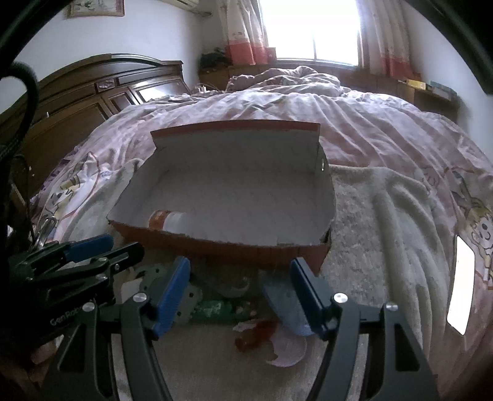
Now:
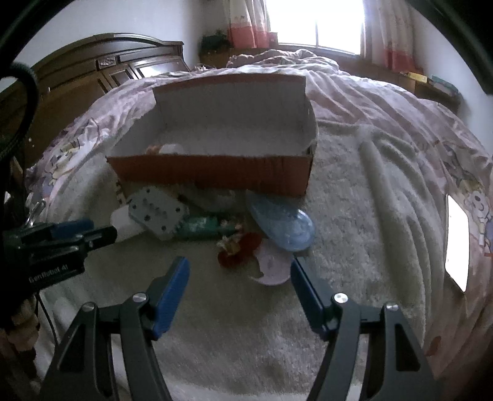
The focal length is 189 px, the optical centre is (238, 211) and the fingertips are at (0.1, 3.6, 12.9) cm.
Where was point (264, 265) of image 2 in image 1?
[278, 347]
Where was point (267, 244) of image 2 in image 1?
[281, 329]
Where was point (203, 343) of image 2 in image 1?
out of view
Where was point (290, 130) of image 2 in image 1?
[300, 179]
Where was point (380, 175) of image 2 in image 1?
[395, 239]
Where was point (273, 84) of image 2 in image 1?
[283, 133]
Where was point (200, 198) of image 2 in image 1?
[212, 278]
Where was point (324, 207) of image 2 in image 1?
[337, 282]
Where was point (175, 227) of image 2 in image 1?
[190, 312]
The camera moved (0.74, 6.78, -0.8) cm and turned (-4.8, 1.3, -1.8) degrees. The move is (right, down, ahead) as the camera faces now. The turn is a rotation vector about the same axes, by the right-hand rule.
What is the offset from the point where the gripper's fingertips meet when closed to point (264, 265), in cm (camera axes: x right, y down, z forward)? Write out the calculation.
Same point in image 1: (278, 347)
Lens distortion: too large to triangulate
Depth by eye ~ 15.6 cm
Right of the camera ~ 2.2 cm
Down from the camera ~ 4.6 cm
Offset = (right, down, depth) - fingertips = (2.2, 4.6, 15.6) - (0.1, 3.6, 12.9) = (2.1, 1.0, 2.7) cm
Would the fingertips close on that exact spot? no
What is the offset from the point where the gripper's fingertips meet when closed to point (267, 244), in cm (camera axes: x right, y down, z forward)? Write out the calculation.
Same point in image 1: (281, 329)
Lens distortion: too large to triangulate
Depth by eye ~ 16.7 cm
Right of the camera = (x - centre x) * depth / focal length = (267 - 238) * 16.7 / 189 = 2.6 cm
Down from the camera = (y - centre y) * depth / focal length = (244 - 211) * 16.7 / 189 = 2.9 cm
Offset = (right, down, depth) - fingertips = (2.6, 2.9, 16.7) - (0.1, 3.6, 12.9) = (2.5, -0.7, 3.8) cm
Would the fingertips close on that exact spot? no
